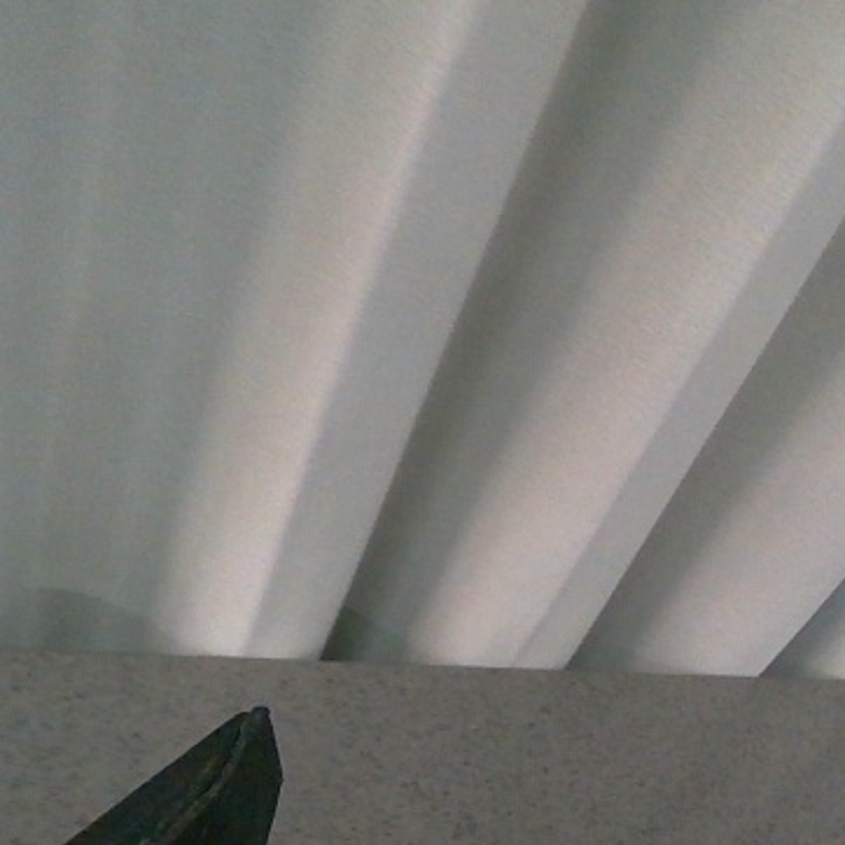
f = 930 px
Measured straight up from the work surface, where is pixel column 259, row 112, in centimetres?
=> It's 25.2 cm up.
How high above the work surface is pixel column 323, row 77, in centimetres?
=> Its height is 27.4 cm.
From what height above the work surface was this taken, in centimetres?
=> It's 35.4 cm up.
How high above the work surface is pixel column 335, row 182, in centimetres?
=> Its height is 24.4 cm.
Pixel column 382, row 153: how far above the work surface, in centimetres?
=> It's 26.3 cm up.
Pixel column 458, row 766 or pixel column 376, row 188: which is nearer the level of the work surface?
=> It's pixel column 458, row 766.
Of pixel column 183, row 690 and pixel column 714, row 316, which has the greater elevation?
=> Pixel column 714, row 316 is higher.
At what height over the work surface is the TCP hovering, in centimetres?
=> I'd estimate 28.9 cm.
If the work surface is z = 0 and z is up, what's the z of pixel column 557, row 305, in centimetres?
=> Its height is 21.5 cm.
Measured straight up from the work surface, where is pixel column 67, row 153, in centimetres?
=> It's 21.6 cm up.
